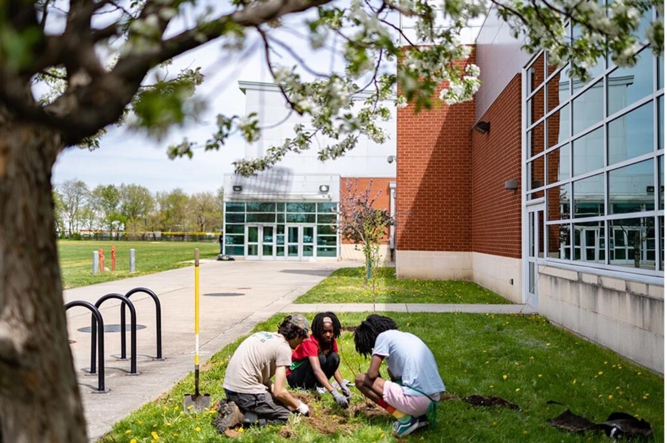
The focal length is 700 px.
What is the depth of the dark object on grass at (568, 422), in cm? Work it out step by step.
Opposite edges: (548, 421), (595, 424)
Real size ~ 38.8 cm
Size in pixels = sqrt((595 - 548)**2 + (424 - 421)**2) = 47 px
Distance = focal length * real size / size in pixels = 700 * 38.8 / 47 = 577.9 cm
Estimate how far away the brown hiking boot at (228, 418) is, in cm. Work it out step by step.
Opposite edges: (234, 402), (224, 435)
Real size ~ 28.4 cm
Size in pixels = sqrt((234 - 224)**2 + (435 - 402)**2) = 34 px
Distance = focal length * real size / size in pixels = 700 * 28.4 / 34 = 584.7 cm
